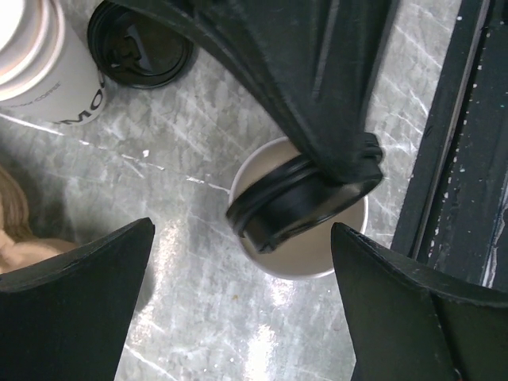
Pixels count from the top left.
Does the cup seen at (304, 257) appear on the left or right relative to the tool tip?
right

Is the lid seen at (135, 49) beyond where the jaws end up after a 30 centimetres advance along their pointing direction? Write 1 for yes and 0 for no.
0

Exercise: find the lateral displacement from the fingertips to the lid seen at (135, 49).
left 10.4 centimetres

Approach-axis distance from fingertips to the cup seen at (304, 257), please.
1.4 centimetres

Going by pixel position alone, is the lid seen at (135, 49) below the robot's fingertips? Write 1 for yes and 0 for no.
0

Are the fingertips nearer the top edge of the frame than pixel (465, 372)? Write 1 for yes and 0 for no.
1

